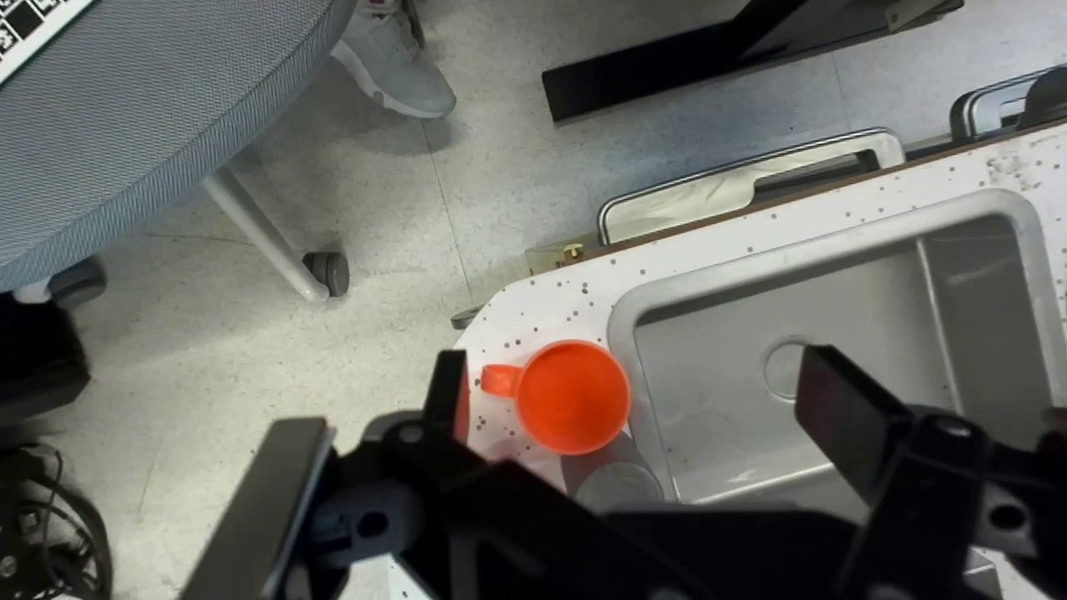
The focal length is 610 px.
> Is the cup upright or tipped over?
The cup is standing upright with its opening facing up.
> Could you tell me the width of the orange handled cup at (574, 397), in mm? Return JSON.
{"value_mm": 58}
> Can you tell me whether the speckled white toy-kitchen countertop at (543, 311) or the grey cylinder at (618, 484) is closer to the camera? Return JSON.
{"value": "grey cylinder"}
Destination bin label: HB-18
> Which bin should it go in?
It should go in bin HB-18.
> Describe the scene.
A gripper hovers over a speckled white countertop with a grey sink basin and a bright orange-red mug beside it. Behind the counter is a pale floor with a grey padded seat on a wheeled base, a black metal foot and someone's light-coloured shoe.
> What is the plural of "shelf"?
The plural of "shelf" is "shelves".
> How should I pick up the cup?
Grip it by its handle or by opposite sides of the rim, without squeezing hard.
